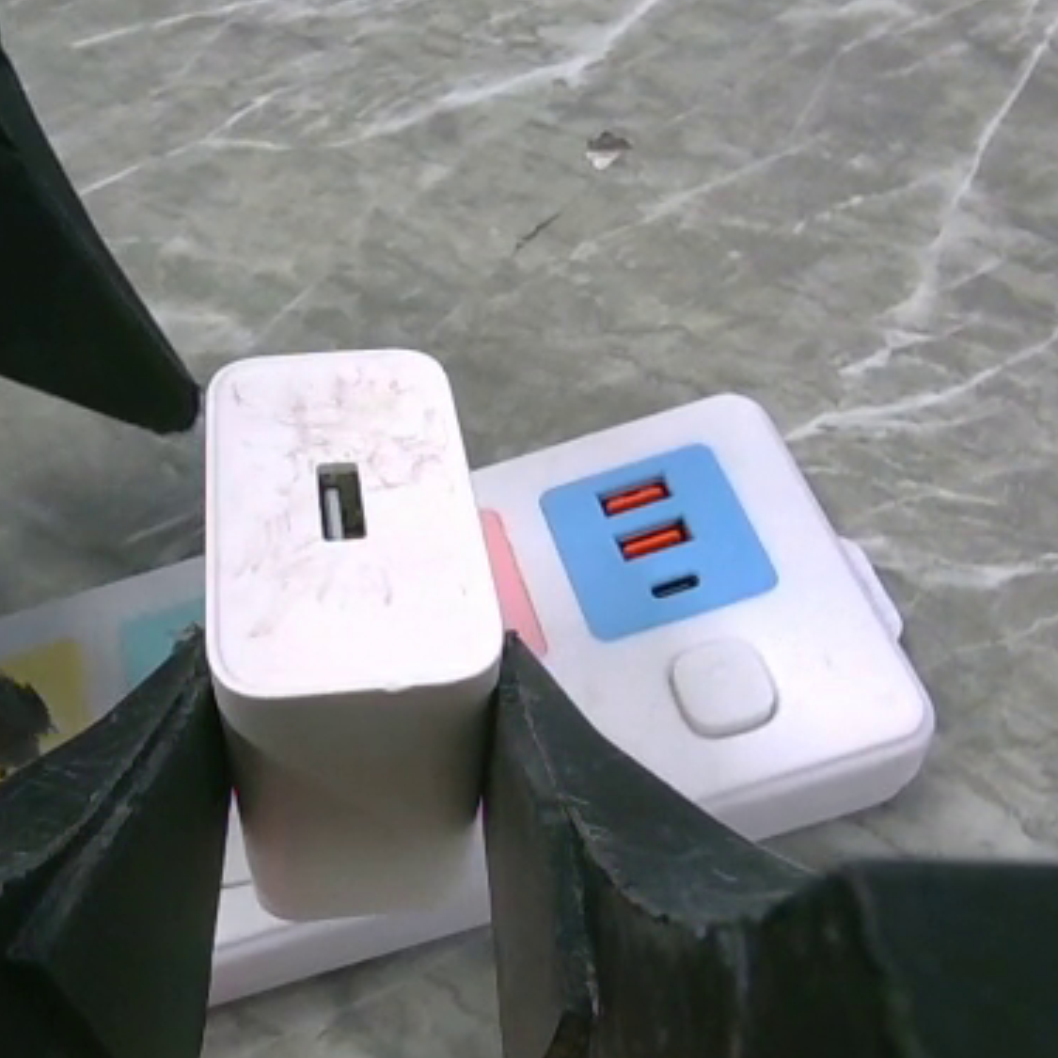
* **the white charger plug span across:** 31 mm.
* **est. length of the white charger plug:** 77 mm.
